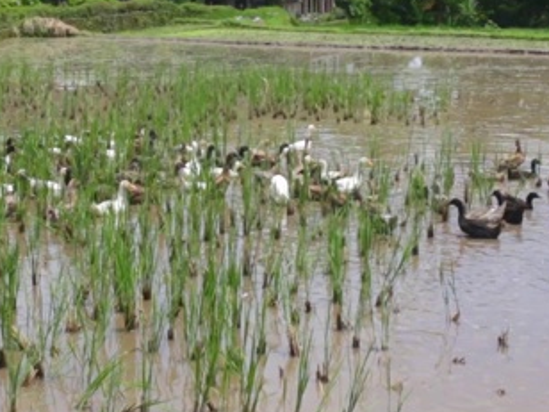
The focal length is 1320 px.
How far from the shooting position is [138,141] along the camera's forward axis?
39.2 feet

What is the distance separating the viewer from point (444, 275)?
27.2 feet

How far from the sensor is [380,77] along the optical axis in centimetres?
2127

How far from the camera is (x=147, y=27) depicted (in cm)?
3324

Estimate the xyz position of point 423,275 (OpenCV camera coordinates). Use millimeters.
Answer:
(928, 434, 8292)

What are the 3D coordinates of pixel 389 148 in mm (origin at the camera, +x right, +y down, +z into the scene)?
(1157, -576, 13335)

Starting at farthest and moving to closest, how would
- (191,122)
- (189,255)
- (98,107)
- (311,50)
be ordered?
(311,50)
(98,107)
(191,122)
(189,255)

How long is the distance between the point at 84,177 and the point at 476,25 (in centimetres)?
2797

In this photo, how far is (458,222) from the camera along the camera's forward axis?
9482 millimetres

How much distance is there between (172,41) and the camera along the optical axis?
28660mm

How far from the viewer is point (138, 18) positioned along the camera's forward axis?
109ft

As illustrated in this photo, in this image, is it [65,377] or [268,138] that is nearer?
[65,377]

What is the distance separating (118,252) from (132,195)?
2.95m

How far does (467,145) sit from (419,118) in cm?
185

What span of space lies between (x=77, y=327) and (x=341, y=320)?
4.61 feet

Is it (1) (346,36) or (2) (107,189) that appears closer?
(2) (107,189)

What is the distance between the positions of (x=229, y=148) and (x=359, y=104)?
300 centimetres

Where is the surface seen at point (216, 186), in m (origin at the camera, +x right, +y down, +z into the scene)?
(-0.41, -0.14, 9.37)

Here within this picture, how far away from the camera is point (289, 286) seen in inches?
290

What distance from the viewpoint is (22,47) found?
86.6 ft

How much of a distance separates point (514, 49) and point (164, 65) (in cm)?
889

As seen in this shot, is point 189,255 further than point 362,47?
No

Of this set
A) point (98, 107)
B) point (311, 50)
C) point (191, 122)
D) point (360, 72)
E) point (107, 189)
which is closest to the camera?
point (107, 189)
